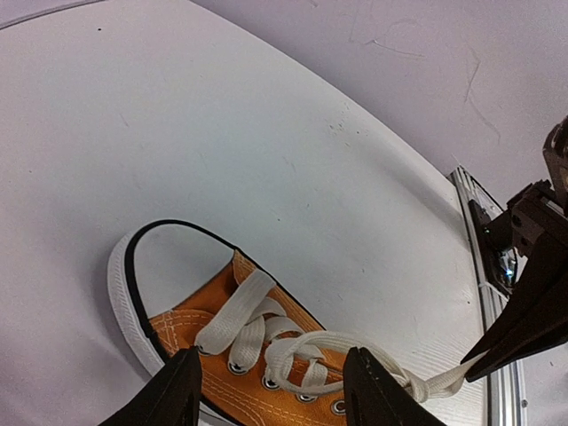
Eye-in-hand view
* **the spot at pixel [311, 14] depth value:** 463 mm.
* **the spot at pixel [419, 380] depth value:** 107 mm.
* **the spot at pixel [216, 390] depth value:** 113 mm.
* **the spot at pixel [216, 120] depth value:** 287 mm.
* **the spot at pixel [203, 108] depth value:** 289 mm.
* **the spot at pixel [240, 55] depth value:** 406 mm.
